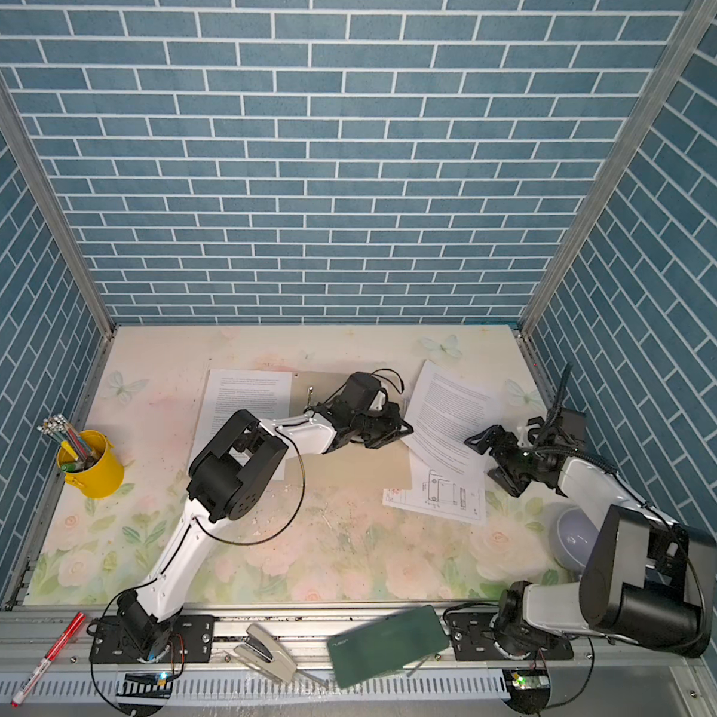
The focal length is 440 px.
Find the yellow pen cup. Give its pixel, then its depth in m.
(88, 460), 0.826 m
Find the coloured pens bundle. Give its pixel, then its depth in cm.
(58, 426), 82.8 cm
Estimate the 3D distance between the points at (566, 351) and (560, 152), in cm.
46.7
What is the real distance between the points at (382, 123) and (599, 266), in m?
0.579
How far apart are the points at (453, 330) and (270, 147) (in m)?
0.684
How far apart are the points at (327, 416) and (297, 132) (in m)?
0.564
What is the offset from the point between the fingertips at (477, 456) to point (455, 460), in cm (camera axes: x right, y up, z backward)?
-2.6, -2.2, -5.7
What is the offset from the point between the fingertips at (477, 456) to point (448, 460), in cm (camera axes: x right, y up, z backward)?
-4.2, -2.2, -5.7
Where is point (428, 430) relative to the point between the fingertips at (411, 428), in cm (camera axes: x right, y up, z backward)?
5.3, -1.3, -6.0
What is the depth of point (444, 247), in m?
1.086
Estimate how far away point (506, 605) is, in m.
0.681
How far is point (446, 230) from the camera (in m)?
1.047
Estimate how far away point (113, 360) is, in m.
1.173
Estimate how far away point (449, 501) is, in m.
0.921
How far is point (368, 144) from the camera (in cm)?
89.1
